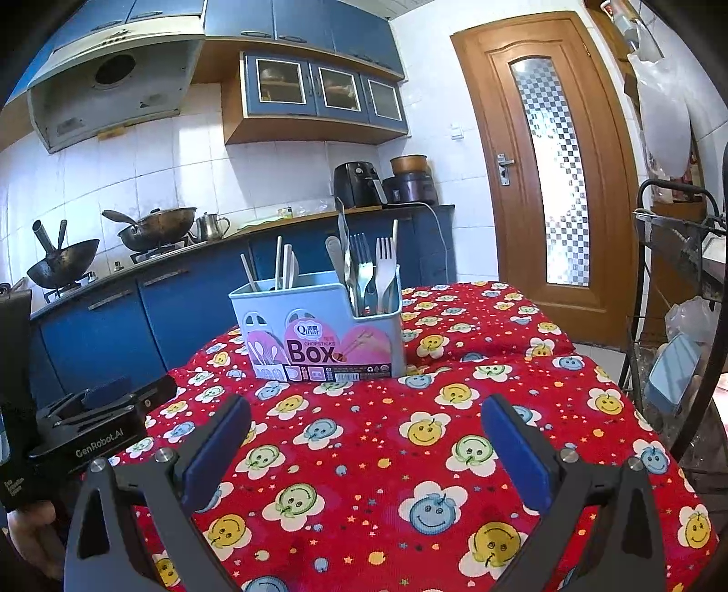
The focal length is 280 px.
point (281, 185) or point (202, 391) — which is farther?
point (281, 185)

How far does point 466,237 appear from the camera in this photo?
1576 millimetres

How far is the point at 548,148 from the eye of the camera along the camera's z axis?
100.3 centimetres

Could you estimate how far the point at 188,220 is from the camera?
0.823m

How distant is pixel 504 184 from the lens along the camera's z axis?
4.137 ft

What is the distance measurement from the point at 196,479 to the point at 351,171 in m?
1.457

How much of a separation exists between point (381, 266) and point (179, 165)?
4.253 ft

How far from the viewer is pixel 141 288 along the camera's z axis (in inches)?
23.55

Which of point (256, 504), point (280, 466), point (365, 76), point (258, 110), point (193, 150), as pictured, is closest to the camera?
point (256, 504)

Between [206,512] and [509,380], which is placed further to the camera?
[509,380]

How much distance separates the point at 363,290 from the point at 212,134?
1.375m

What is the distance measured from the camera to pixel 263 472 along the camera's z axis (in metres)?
0.177

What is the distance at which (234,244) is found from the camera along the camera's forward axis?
78.0cm

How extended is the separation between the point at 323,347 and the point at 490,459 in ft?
0.629

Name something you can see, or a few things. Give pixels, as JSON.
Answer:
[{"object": "metal rack", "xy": [683, 291]}]

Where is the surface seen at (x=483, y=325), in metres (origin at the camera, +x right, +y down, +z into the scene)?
(0.159, 0.013, 0.351)

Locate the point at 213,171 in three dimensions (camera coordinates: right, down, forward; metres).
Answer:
(-0.745, -0.707, 1.086)

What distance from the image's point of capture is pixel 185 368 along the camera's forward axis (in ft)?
1.291
